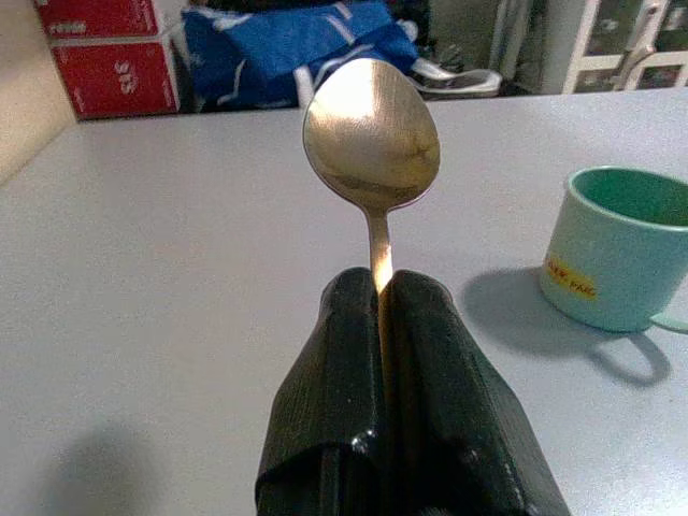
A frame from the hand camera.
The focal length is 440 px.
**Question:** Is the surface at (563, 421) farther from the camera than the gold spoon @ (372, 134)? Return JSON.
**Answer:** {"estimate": true}

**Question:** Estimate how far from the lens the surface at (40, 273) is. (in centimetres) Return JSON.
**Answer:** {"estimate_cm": 33.3}

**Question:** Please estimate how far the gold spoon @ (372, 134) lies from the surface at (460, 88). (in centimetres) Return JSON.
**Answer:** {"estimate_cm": 72.3}

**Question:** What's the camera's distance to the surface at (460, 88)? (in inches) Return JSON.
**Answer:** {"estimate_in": 30.5}

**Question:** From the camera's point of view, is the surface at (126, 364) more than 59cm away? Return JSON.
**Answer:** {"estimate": false}

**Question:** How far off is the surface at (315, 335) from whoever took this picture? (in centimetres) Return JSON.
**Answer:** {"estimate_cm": 7.4}

